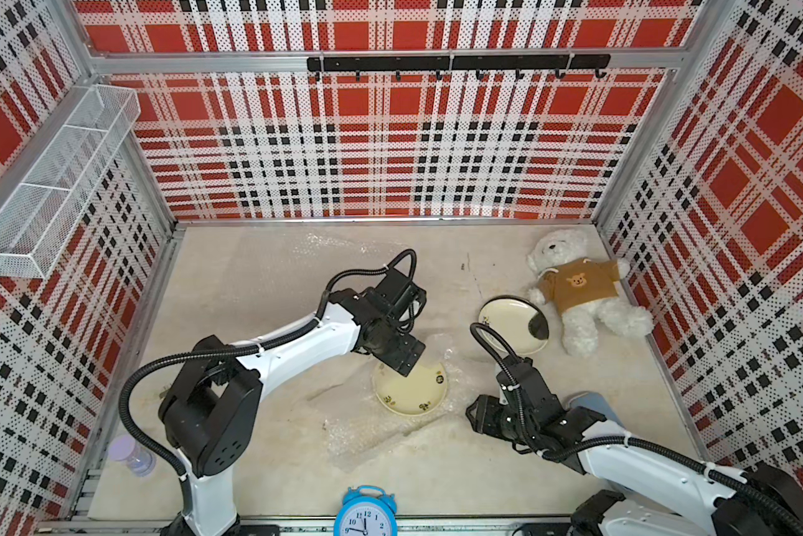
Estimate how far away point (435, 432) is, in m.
0.881
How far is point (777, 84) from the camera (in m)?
0.738
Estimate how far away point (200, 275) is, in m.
1.125
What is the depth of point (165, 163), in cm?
112.2
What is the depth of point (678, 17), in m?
0.870
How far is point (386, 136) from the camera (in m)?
1.088
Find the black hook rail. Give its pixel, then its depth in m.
(398, 63), 0.893 m
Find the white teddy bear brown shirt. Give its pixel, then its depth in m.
(586, 291), 0.998 m
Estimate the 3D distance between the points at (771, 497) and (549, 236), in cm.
70.5
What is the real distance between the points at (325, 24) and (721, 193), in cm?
81.5
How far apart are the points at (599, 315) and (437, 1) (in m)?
0.711
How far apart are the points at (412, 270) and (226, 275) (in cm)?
53.5
